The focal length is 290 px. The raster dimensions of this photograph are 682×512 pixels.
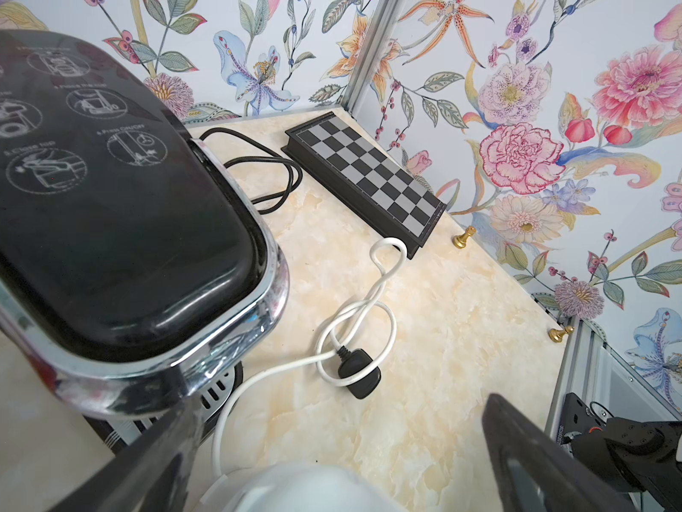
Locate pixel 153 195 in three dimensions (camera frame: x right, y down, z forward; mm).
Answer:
(-78, -24, 119)

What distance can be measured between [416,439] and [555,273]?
0.501 m

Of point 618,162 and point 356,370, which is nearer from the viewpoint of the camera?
point 356,370

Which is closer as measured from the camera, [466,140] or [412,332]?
[412,332]

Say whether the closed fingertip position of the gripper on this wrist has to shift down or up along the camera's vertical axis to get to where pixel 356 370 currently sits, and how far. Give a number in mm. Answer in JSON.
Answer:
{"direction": "down", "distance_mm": 74}

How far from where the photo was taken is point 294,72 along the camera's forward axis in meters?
0.603

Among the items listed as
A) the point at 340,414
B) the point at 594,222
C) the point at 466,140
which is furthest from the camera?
the point at 466,140

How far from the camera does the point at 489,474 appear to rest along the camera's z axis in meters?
0.359

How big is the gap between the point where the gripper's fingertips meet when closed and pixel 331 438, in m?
0.257

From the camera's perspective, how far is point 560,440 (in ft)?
1.389

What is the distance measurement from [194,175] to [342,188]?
1.317 feet

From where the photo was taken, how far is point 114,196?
4.43 inches

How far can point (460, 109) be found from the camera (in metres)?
0.626

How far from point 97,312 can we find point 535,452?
0.443ft

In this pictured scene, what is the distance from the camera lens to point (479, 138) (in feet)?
2.043

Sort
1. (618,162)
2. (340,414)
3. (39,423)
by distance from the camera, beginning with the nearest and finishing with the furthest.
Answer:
(39,423) → (340,414) → (618,162)

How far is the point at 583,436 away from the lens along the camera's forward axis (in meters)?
0.396

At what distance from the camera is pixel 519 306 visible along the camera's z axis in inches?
22.28

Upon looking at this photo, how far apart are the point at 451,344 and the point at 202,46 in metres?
0.583

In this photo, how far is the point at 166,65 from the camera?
0.427 metres

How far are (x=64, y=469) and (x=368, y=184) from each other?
19.33 inches

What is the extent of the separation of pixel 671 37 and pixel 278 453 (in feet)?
2.415

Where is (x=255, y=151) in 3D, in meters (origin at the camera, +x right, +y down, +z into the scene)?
(-0.153, -0.176, 0.515)

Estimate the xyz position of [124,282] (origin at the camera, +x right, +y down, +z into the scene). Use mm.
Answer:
(-76, 9, 102)

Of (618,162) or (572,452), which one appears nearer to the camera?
(572,452)

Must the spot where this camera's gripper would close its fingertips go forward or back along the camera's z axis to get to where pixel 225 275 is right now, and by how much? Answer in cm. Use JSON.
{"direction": "forward", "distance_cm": 2.4}

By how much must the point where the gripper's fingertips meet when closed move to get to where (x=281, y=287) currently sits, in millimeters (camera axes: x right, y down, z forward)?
(-29, -35, 38)
